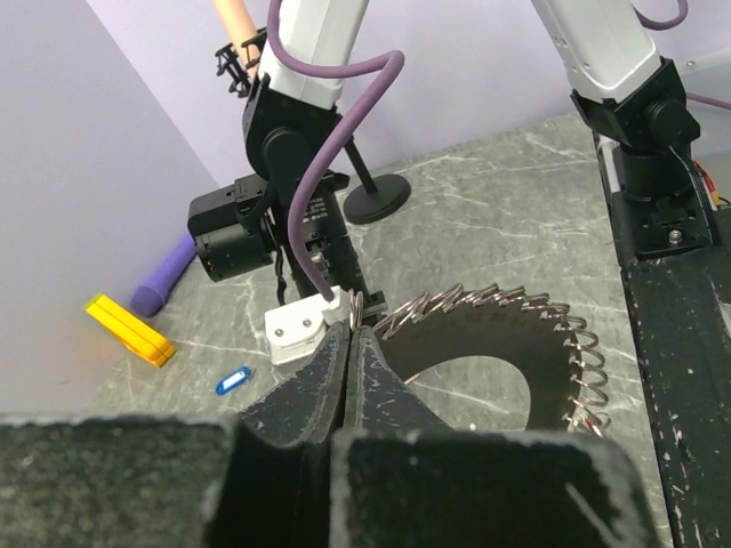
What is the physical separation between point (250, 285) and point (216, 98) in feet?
1.247

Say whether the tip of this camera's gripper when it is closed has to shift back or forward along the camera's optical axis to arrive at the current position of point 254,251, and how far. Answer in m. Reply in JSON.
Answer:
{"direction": "forward", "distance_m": 0.253}

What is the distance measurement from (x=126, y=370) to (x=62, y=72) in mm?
467

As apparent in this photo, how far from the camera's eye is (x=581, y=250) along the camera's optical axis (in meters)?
0.510

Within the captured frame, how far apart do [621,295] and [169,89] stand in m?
0.829

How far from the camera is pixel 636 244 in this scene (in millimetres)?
467

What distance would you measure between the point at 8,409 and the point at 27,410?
2.3cm

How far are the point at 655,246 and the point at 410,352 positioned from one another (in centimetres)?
39.3

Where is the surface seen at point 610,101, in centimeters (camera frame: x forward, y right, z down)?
(41.8, 21.1, -14.9)

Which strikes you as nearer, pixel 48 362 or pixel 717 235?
pixel 717 235

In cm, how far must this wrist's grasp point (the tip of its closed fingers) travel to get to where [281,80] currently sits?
24.9

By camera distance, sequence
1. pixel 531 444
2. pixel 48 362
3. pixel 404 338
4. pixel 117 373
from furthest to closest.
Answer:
1. pixel 117 373
2. pixel 48 362
3. pixel 404 338
4. pixel 531 444

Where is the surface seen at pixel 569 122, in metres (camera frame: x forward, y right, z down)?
(0.702, 0.294, -0.218)

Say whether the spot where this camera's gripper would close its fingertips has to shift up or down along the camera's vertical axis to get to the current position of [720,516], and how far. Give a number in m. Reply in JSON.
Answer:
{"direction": "down", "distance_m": 0.131}

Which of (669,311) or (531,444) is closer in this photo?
(531,444)

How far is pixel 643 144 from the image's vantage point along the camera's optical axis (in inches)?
17.26

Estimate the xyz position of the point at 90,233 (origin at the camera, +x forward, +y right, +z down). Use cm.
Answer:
(76.3, -42.2, -6.2)

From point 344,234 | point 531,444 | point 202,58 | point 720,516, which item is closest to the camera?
point 531,444

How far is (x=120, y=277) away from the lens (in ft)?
2.618

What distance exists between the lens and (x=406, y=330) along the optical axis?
16.0cm

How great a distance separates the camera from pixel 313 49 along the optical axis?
33.7 cm

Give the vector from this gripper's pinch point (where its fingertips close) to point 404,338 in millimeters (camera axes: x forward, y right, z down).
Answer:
(12, 16, 3)

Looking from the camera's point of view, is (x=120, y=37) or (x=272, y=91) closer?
(x=272, y=91)

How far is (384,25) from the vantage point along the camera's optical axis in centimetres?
73.7

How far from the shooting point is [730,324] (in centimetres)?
37.6

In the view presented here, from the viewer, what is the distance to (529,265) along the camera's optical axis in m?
0.526

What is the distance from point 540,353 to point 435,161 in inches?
25.67
